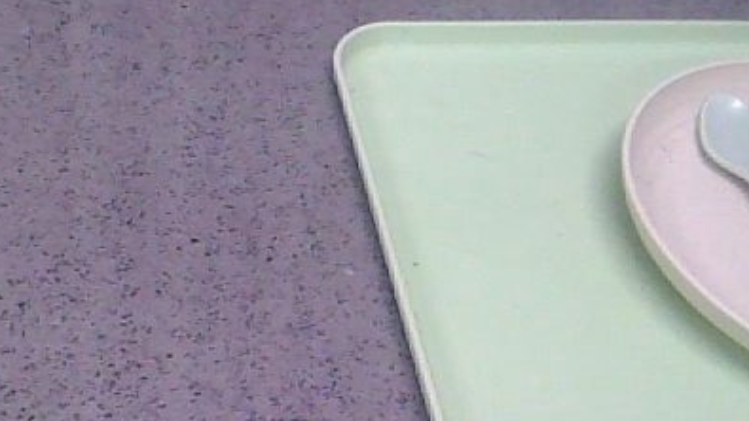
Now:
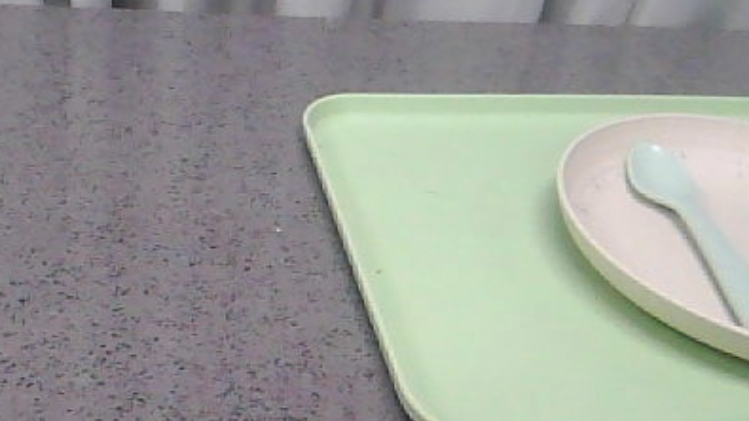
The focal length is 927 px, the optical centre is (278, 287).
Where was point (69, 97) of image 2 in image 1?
[68, 22]
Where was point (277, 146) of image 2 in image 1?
[304, 89]
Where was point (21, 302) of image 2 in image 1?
[20, 307]
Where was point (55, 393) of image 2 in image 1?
out of view
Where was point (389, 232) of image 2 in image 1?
[428, 209]
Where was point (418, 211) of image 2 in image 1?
[460, 179]
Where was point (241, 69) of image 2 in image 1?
out of view
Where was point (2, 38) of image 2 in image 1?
out of view
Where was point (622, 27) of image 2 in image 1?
out of view
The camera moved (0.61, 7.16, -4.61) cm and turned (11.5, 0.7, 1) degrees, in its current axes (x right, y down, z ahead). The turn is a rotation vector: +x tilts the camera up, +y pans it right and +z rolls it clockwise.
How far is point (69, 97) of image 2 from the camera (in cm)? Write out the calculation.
In image 1: (68, 22)
Lens distortion: small
With the camera's turn undone = (68, 22) rotated by (-11.5, -0.7, -1) degrees = (61, 218)
Parallax in y = 218 - 97 = 121 px
Pixels from centre = 218 - 287 = -69 px
Depth = (focal length · move down - pixels from centre · move ahead) / parallax = (927 · 7.16 - (-69) · (-4.61)) / 121 = (6637.32 - 318.09) / 121 = 6319.23 / 121 = 52.2 cm
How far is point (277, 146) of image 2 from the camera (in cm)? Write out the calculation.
In image 1: (304, 89)
Lens distortion: small
With the camera's turn undone = (304, 89) rotated by (-11.5, -0.7, -1) degrees = (290, 278)
Parallax in y = 278 - 146 = 132 px
Pixels from centre = 278 - 287 = -9 px
Depth = (focal length · move down - pixels from centre · move ahead) / parallax = (927 · 7.16 - (-9) · (-4.61)) / 132 = (6637.32 - 41.49) / 132 = 6595.83 / 132 = 50.0 cm
